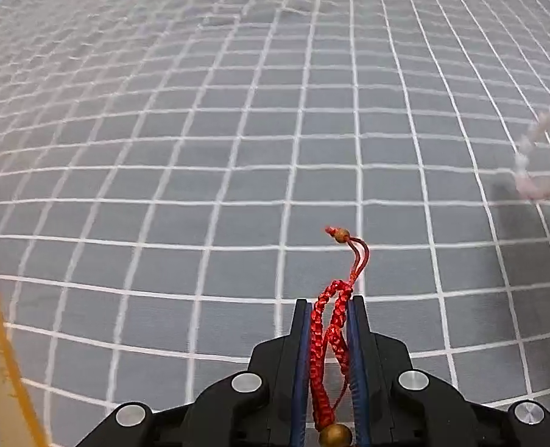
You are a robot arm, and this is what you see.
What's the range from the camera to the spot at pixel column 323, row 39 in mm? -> 408 mm
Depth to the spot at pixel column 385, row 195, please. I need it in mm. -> 262 mm
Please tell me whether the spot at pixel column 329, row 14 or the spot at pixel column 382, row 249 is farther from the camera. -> the spot at pixel column 329, row 14
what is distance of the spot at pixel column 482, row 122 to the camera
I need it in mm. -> 309 mm
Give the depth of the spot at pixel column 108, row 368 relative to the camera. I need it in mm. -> 200 mm
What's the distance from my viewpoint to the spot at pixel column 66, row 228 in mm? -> 261 mm
